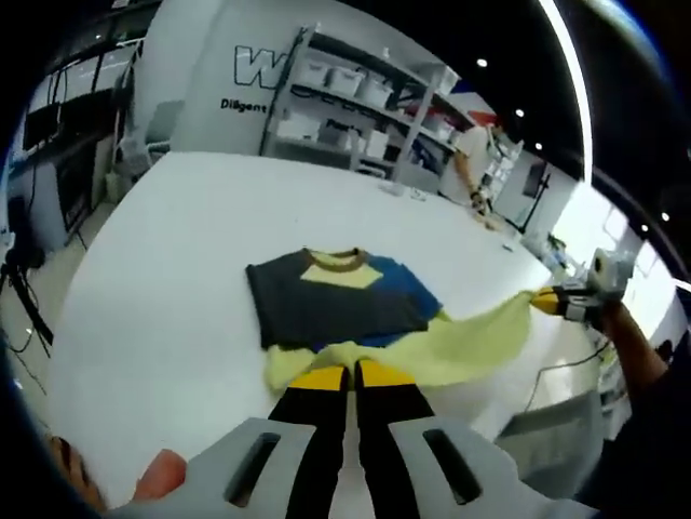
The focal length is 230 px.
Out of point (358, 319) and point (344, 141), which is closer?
point (358, 319)

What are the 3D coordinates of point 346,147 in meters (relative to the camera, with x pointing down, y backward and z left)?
(-1.212, -2.288, 0.053)

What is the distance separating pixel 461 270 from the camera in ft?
2.121

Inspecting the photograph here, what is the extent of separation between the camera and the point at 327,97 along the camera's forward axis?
2199 millimetres

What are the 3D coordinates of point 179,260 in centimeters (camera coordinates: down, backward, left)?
(0.1, -30.9, 28.8)

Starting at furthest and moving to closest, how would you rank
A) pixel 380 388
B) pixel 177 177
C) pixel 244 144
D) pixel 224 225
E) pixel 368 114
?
pixel 368 114, pixel 244 144, pixel 177 177, pixel 224 225, pixel 380 388

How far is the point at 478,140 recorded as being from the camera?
1387 mm

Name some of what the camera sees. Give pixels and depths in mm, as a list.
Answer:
- person (475, 163): 1477 mm
- T-shirt (335, 297): 368 mm
- white table (184, 249): 332 mm

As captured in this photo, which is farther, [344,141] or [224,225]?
[344,141]

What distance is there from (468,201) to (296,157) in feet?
6.240

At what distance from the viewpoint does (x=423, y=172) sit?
1509 mm

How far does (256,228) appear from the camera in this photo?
45.8cm

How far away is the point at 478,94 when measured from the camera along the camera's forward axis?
2.947 meters

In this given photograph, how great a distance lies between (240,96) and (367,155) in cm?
157.7

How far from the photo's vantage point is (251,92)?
5.870 feet

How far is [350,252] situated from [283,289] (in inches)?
7.71

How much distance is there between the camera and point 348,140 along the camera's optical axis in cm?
229.3

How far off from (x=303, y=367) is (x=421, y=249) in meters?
0.515
